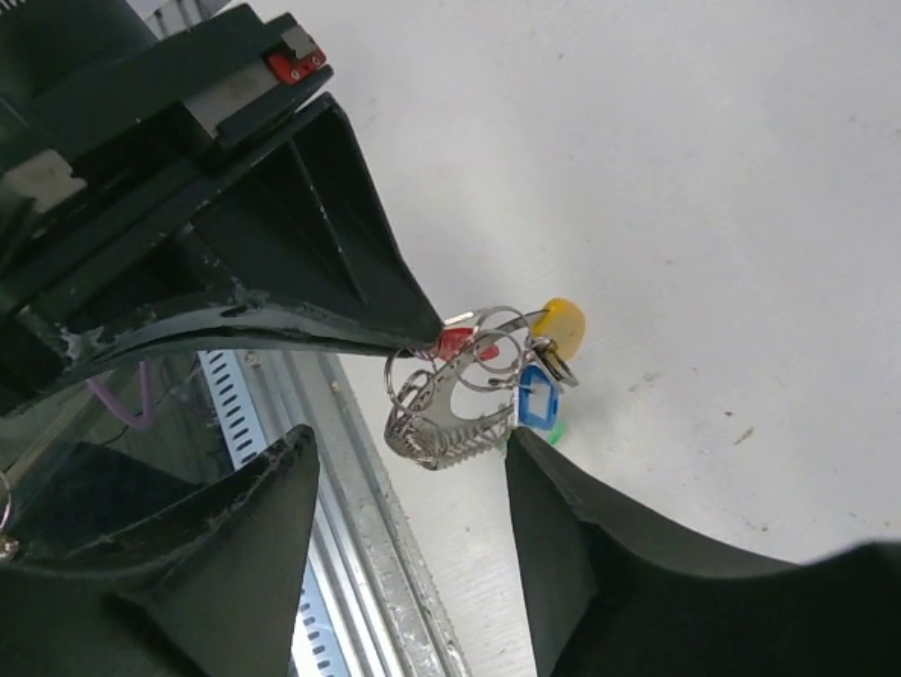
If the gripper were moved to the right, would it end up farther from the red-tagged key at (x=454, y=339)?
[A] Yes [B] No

[B]

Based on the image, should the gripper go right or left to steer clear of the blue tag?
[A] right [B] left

[B]

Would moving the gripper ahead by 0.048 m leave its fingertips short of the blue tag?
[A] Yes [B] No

[A]

